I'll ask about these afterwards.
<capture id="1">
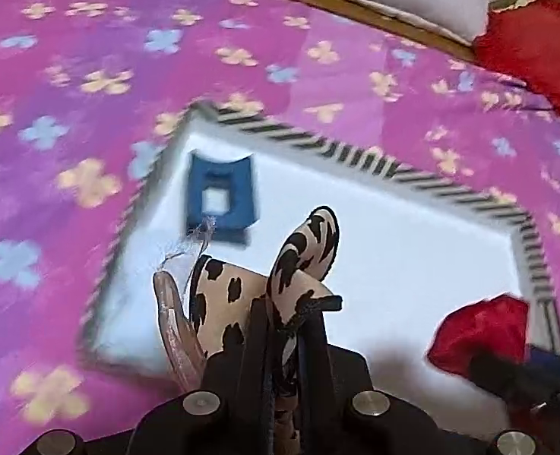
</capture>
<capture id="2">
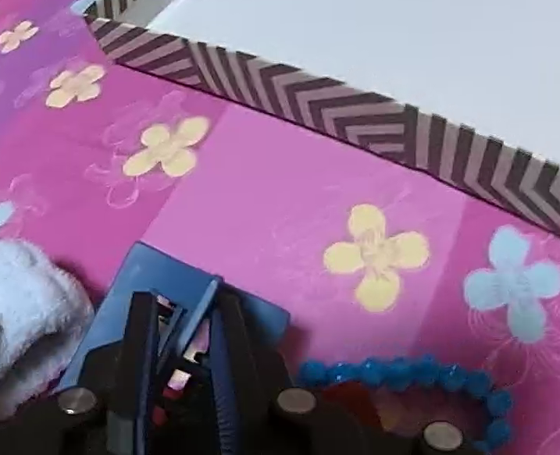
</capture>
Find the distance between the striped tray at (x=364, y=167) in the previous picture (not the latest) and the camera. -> 387 mm
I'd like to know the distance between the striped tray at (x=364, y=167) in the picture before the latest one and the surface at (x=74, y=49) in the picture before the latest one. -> 313 mm
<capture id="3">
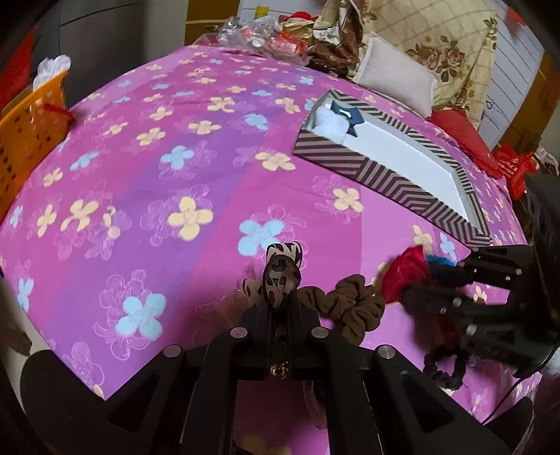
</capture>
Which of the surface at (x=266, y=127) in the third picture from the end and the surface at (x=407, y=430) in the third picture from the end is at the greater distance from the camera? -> The surface at (x=266, y=127) in the third picture from the end
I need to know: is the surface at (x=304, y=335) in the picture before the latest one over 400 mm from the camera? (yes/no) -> No
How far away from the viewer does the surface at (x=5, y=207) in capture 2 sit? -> 213 mm
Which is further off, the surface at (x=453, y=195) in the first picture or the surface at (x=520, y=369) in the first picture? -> The surface at (x=453, y=195) in the first picture
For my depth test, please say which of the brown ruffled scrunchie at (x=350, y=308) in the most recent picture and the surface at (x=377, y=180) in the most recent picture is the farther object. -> The surface at (x=377, y=180) in the most recent picture
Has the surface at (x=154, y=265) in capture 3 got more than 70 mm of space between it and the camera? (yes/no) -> Yes
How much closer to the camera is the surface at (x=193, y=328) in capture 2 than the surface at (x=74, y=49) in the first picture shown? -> 301 mm
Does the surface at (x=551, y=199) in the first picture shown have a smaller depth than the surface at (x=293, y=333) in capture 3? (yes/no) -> No
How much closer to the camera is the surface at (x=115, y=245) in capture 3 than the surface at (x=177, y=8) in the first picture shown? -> 388 mm
